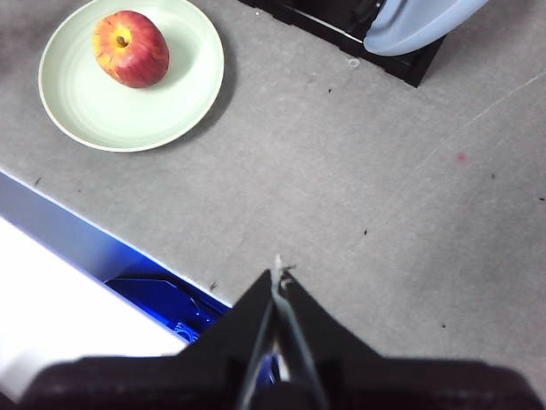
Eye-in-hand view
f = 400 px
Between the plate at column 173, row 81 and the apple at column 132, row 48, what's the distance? 7 centimeters.
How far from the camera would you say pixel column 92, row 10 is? 45 centimeters.
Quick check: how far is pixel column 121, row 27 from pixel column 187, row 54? 8 centimeters.
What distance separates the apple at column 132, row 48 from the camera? 39 centimeters.
